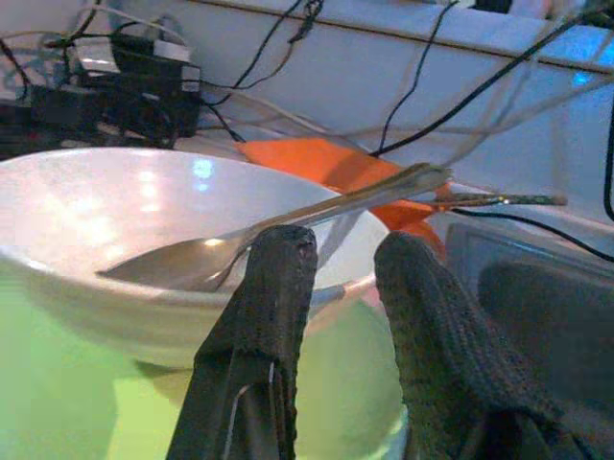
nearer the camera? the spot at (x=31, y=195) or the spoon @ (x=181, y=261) The spot at (x=31, y=195)
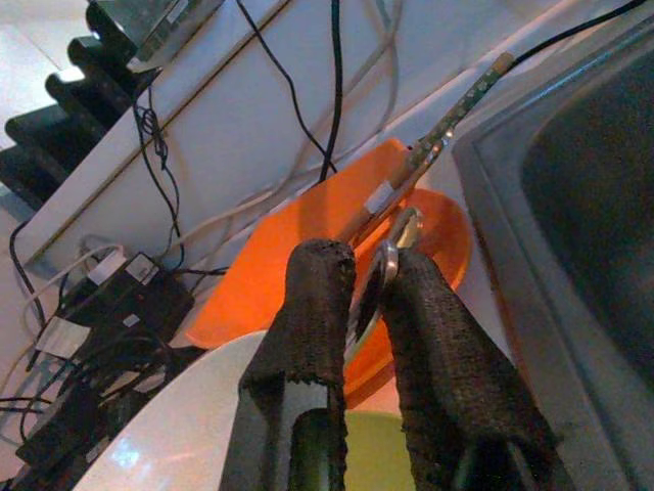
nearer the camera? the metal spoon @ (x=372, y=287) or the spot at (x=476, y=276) The metal spoon @ (x=372, y=287)
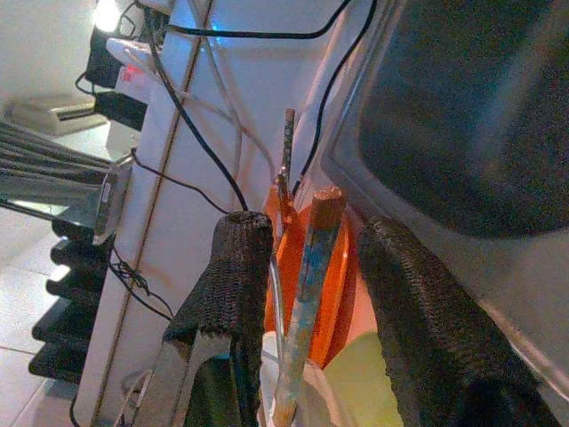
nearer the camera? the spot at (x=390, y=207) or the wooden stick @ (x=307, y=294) The wooden stick @ (x=307, y=294)
